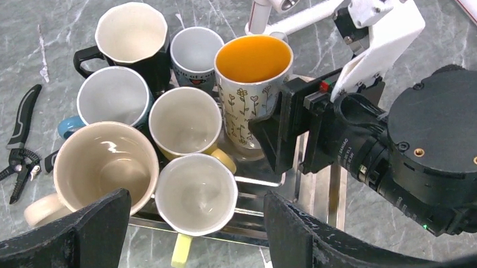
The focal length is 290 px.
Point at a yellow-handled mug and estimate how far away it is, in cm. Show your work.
Pixel: (197, 191)
Edges: (162, 217), (236, 198)
Apparent span = sqrt((236 - 162)^2 + (217 - 198)^2) = 76 px
Physical span: about 7.6 cm
Distance = focal length * physical span / apparent span = 290 * 7.6 / 76 = 29.0 cm
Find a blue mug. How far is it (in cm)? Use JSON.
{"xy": [114, 95], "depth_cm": 35.4}
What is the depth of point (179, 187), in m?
0.301
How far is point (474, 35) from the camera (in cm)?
48.7
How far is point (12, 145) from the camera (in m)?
0.406
